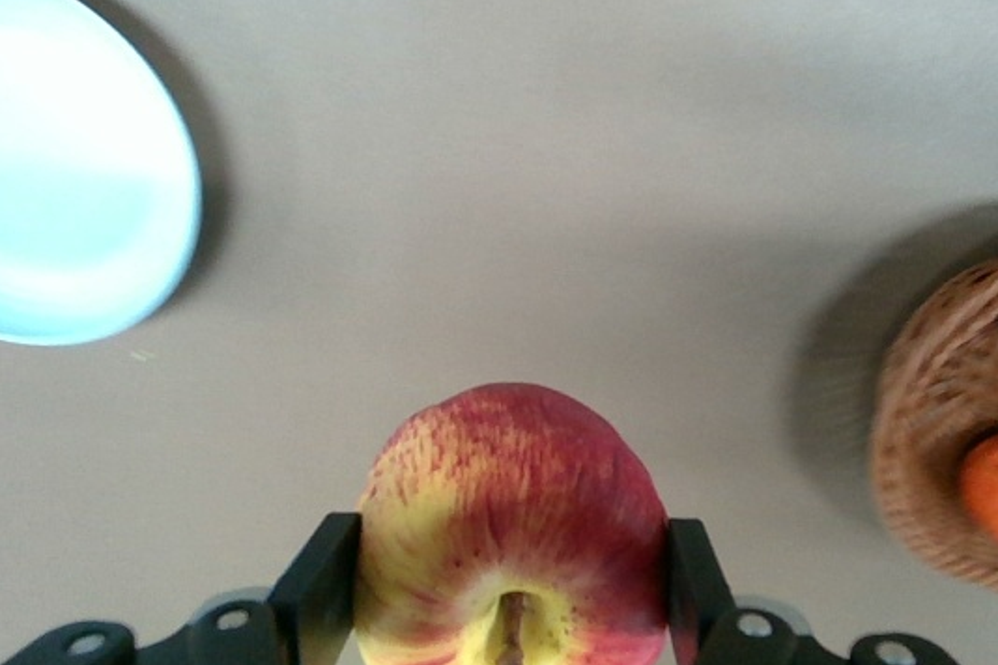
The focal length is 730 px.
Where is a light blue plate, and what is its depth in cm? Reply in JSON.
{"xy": [77, 172], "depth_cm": 38.4}
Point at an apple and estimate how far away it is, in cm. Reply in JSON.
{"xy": [509, 583], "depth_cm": 13.6}
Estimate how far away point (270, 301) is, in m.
0.425
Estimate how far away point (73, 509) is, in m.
0.478
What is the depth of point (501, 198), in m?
0.406
